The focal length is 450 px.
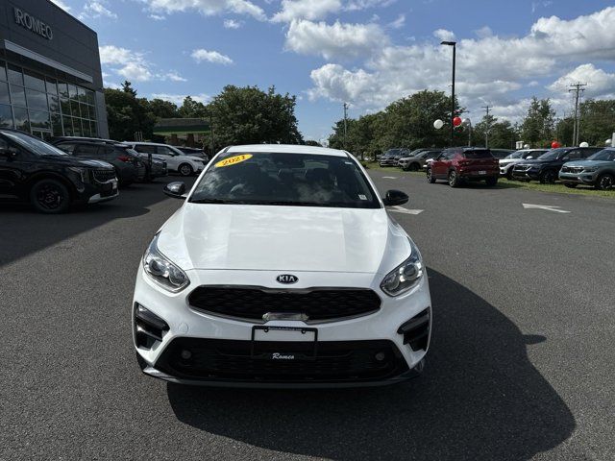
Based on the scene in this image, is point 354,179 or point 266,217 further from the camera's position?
point 354,179

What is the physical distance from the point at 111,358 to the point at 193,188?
1527 mm

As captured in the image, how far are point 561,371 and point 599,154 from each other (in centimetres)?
1728

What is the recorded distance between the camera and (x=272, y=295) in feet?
8.02

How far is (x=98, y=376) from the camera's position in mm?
3004

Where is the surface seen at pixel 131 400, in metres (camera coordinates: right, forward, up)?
(-1.07, 2.72, -1.03)

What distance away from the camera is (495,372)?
314cm

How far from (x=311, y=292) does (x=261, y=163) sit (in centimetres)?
208

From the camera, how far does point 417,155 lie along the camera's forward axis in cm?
3494

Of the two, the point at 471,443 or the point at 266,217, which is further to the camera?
the point at 266,217

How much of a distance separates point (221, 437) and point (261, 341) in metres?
0.56

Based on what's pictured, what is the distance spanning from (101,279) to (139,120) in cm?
7796

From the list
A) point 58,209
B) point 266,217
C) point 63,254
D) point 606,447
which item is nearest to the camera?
point 606,447

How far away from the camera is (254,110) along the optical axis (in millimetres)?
53094

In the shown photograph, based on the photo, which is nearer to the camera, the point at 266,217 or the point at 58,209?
the point at 266,217

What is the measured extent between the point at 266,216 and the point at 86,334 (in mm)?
1795

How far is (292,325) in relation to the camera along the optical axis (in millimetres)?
2408

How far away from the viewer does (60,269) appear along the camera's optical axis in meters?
5.52

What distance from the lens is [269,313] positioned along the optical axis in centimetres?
244

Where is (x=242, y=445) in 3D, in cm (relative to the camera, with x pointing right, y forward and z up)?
(-34, 235, -112)

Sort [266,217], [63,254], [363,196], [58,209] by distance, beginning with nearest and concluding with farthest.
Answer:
[266,217] < [363,196] < [63,254] < [58,209]

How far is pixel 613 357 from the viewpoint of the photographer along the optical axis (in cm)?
340

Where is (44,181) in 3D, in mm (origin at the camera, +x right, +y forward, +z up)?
(-5543, 9477, 1024)
